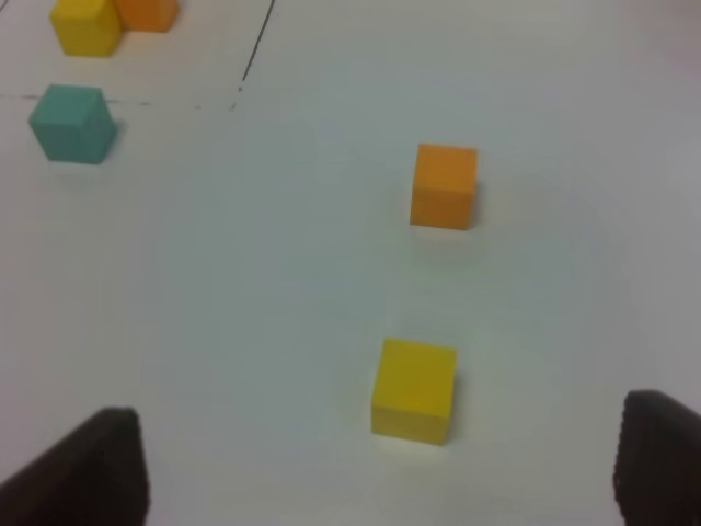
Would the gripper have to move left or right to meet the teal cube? I'm going with left.
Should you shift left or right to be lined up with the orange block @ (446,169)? I'd say right.
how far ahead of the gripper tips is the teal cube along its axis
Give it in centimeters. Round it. Looks like 39 centimetres.
